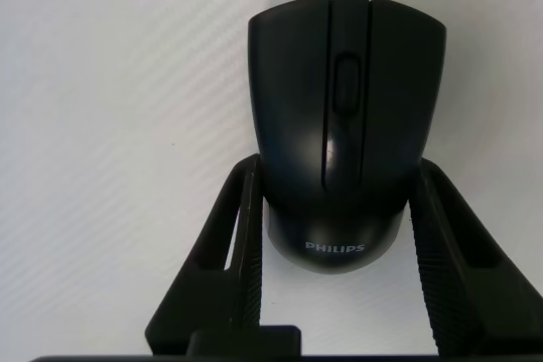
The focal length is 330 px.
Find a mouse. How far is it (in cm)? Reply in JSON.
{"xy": [347, 53], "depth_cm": 9.2}
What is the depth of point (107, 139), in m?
0.134
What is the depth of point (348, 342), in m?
0.192
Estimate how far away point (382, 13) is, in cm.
9.1
